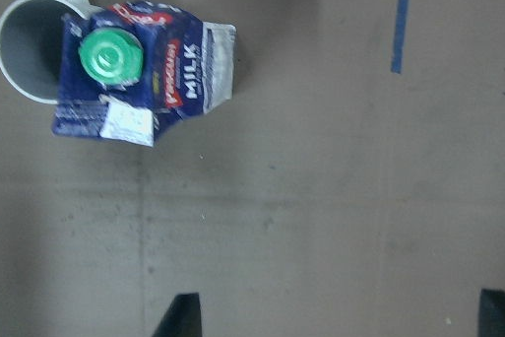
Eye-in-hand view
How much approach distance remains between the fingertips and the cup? About 9.0 inches, forward only.
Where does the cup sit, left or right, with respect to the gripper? Left, I think.
